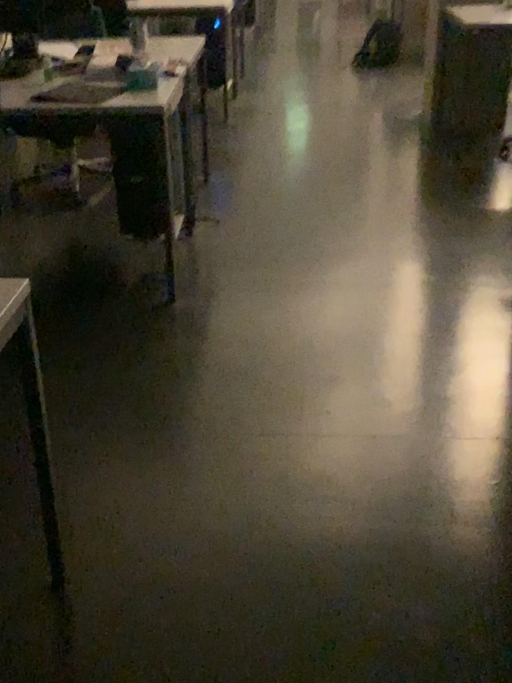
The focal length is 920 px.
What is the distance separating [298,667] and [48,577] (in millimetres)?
622

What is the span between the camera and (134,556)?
2.14m

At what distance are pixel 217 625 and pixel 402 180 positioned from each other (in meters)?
3.31

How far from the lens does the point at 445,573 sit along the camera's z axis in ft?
6.81

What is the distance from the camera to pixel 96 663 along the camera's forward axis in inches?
72.4

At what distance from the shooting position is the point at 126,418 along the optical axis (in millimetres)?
2719

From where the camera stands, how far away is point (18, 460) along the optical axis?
252 cm

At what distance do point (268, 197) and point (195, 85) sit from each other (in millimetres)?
811

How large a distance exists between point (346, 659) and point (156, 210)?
2.16m

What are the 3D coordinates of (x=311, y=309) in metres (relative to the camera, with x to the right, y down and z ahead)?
(0.20, -0.12, 3.39)

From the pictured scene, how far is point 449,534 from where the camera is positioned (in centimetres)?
221

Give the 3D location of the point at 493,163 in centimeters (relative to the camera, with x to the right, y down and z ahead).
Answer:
(123, -92, 487)

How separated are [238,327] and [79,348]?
568mm

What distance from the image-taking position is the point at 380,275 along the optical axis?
145 inches

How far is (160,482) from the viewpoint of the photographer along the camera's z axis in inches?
95.0

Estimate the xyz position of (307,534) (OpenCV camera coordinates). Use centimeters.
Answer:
(12, 46, 221)

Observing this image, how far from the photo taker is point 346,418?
2695 millimetres
